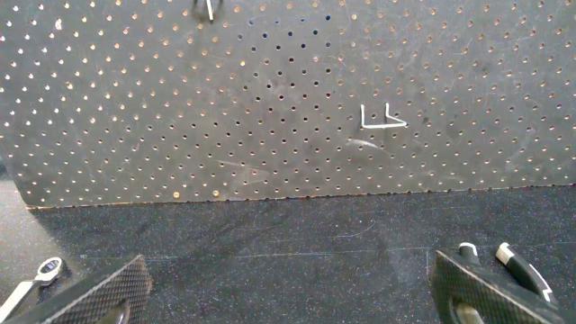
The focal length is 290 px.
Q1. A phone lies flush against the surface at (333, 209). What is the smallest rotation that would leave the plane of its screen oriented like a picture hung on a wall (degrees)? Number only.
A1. 90

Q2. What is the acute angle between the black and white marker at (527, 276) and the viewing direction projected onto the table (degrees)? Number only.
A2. 8

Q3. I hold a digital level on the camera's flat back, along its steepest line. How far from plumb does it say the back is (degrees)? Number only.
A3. 30

